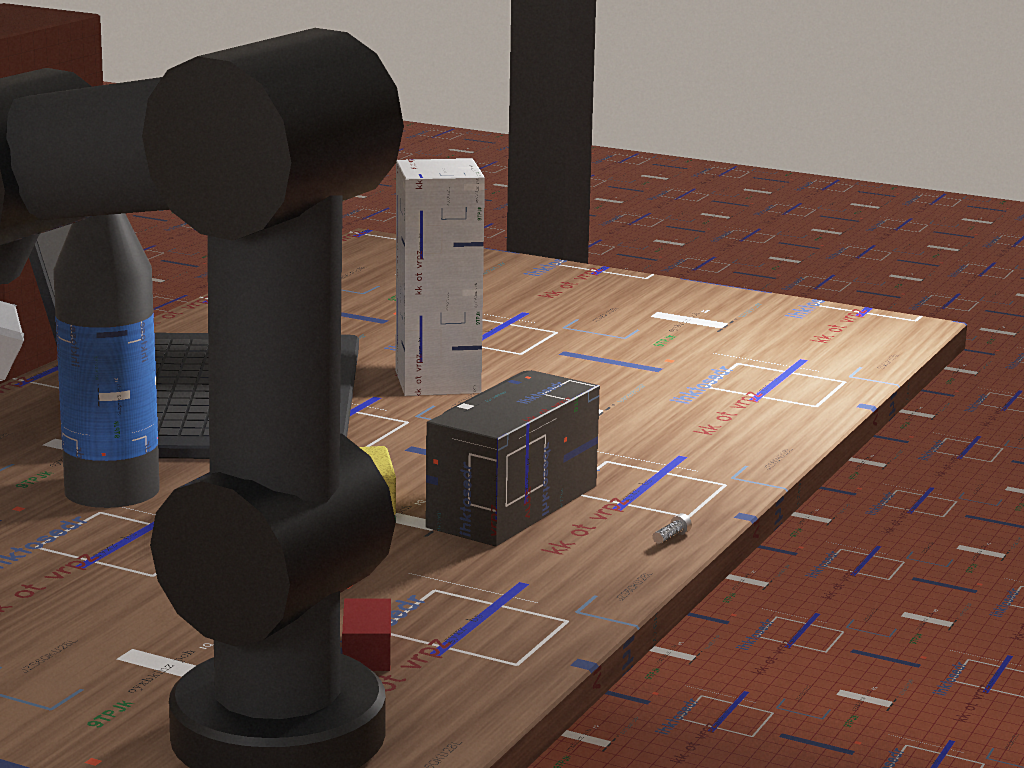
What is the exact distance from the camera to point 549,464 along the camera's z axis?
1744mm

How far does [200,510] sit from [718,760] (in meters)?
1.858

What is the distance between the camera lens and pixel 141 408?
174.6cm

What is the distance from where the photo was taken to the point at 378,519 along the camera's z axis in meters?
1.361

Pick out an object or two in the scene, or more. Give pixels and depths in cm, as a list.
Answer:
- box [439,276]: 198.9 cm
- bottle [106,364]: 171.9 cm

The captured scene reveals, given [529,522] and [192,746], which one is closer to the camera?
[192,746]

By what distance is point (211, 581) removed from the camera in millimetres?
1316

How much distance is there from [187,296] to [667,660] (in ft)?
6.818

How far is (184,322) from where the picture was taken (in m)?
2.219

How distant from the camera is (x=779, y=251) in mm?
5523

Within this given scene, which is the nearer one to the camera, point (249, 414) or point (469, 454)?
point (249, 414)

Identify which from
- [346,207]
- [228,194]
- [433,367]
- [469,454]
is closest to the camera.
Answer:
[228,194]

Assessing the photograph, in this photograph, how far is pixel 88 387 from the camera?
5.659 ft

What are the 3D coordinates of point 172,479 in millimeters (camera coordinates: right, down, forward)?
(-279, 78, 1817)

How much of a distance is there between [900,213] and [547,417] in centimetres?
432.3

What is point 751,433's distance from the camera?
194.6 centimetres

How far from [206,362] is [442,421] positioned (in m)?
0.431

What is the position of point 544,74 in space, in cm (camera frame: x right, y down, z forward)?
(4.4, -42.3, 302.6)
